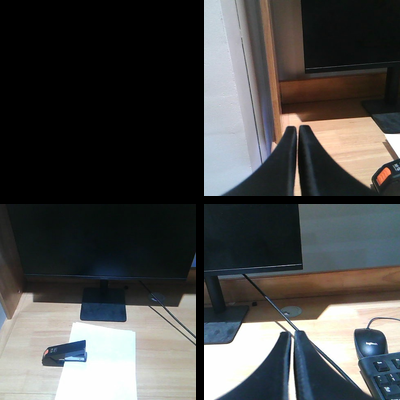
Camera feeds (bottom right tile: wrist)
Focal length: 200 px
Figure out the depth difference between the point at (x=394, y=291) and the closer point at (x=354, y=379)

0.299 meters

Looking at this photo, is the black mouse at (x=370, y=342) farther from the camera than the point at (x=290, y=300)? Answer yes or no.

no

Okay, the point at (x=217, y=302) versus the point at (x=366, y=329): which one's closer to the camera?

the point at (x=366, y=329)

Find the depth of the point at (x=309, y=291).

0.683 meters

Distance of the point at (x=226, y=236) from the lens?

0.426 meters

